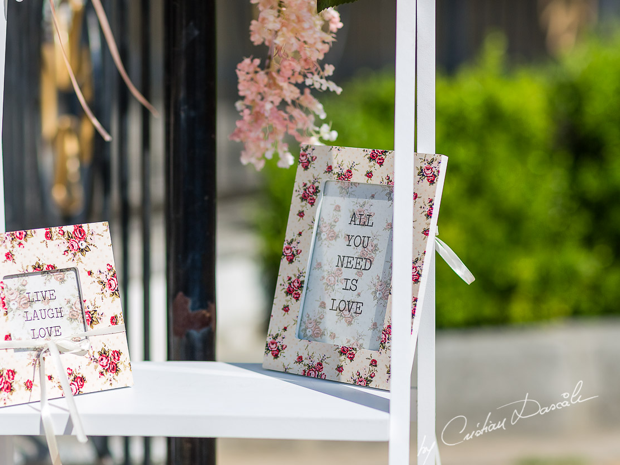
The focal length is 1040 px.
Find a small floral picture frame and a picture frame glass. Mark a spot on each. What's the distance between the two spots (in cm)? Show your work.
Small floral picture frame: pixel (311, 276), depth ≈ 96.6 cm
Picture frame glass: pixel (349, 266), depth ≈ 94.7 cm
Gap in the image plane ≈ 3.5 cm
Depth gap = 96.6 - 94.7 = 1.9 cm
Total distance = sqrt(gap in the image plane^2 + depth gap^2) = sqrt(3.5^2 + 1.9^2) = 4.0 cm
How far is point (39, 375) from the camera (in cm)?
88.6
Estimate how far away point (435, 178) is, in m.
0.903
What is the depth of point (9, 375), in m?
0.875
